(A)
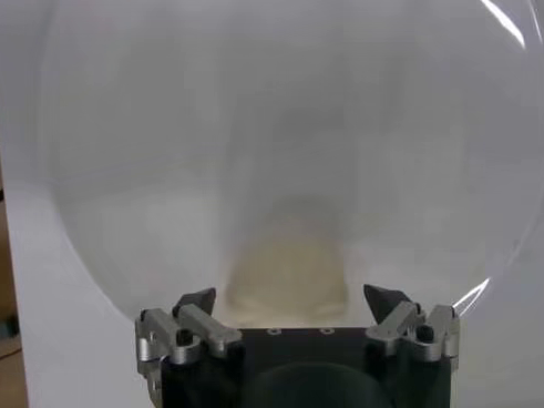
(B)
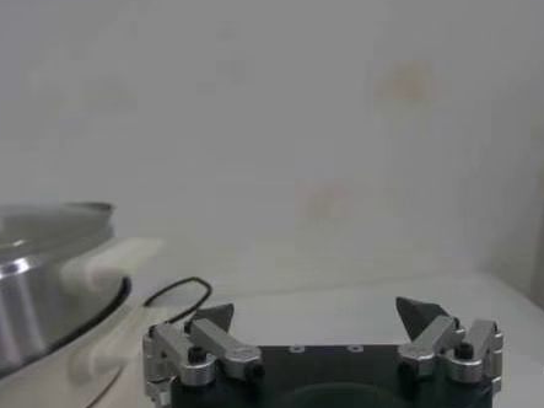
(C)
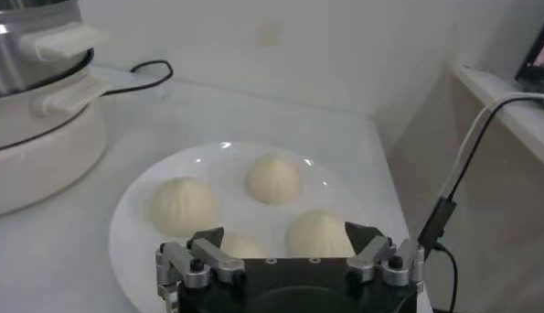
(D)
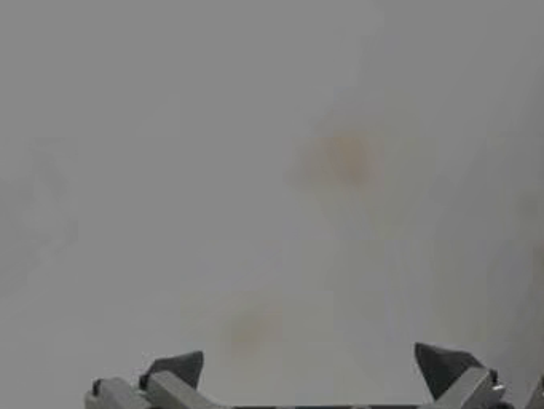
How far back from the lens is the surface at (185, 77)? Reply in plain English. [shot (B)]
63.1 cm or so.
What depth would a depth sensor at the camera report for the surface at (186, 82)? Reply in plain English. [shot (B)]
It's 63.2 cm away.
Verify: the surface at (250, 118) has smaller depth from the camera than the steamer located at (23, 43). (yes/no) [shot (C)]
No.
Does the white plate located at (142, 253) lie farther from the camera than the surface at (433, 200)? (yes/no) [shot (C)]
No.
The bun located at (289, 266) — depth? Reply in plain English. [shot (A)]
I'd say 25.1 cm.
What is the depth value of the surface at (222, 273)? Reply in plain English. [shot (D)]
Around 61.0 cm.
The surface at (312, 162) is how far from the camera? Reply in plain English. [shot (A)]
I'd say 24.1 cm.
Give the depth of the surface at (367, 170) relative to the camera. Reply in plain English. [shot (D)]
About 60.5 cm.
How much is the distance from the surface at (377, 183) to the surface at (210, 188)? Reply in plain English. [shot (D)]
Just about 19.2 cm.
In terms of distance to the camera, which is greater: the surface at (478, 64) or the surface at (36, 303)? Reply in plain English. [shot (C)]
The surface at (478, 64) is further.
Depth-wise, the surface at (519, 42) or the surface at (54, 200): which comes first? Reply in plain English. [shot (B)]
Should be the surface at (519, 42).
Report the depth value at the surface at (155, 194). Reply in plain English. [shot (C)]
Approximately 38.3 cm.
